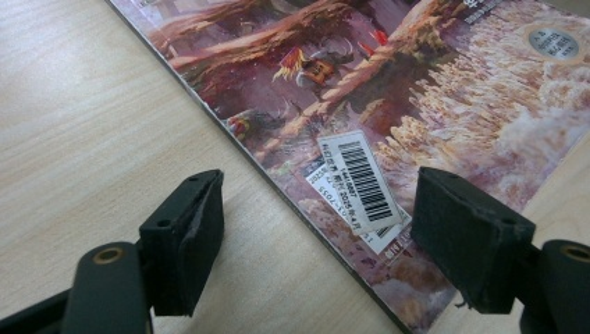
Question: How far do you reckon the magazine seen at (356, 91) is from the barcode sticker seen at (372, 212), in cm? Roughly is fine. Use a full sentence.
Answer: A straight line from the magazine seen at (356, 91) to the barcode sticker seen at (372, 212) would be 5 cm long.

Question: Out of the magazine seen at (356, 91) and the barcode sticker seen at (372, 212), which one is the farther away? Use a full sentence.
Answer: Seen from the camera, of the magazine seen at (356, 91) and the barcode sticker seen at (372, 212) the further one is the magazine.

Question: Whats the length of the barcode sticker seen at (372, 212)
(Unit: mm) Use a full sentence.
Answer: Lengthwise, the barcode sticker seen at (372, 212) comes in at around 39 mm.

